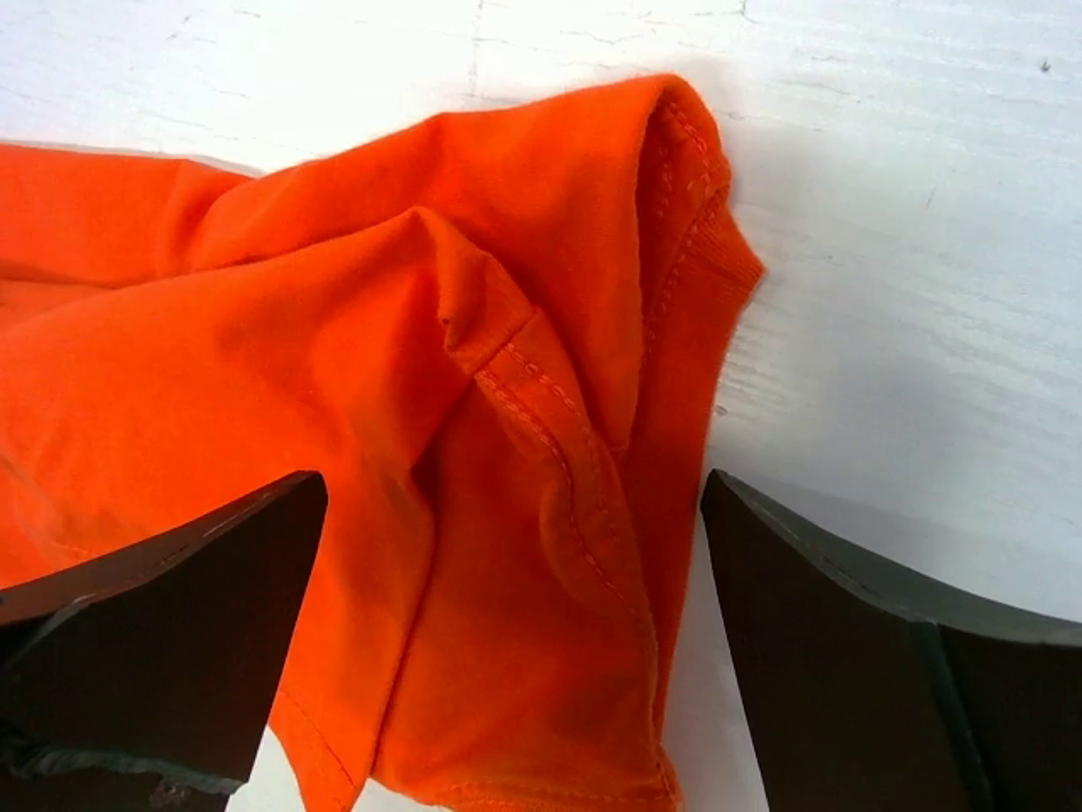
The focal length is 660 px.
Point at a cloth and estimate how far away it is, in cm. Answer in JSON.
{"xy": [464, 317], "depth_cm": 12.7}
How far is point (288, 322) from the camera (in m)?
0.15
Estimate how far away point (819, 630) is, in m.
0.09
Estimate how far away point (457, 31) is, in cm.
16.1
